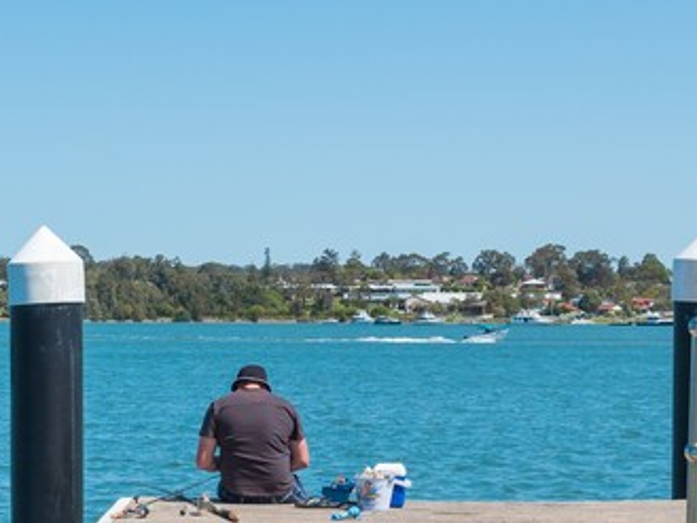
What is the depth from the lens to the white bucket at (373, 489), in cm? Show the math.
Edges: (373, 467), (373, 511)
Actual size across the line of sight: about 25.4 cm
Apparent size = 511 - 467 = 44 px
Focal length: about 1800 px
Depth = focal length * actual size / apparent size = 1800 * 25.4 / 44 = 1039.1 cm
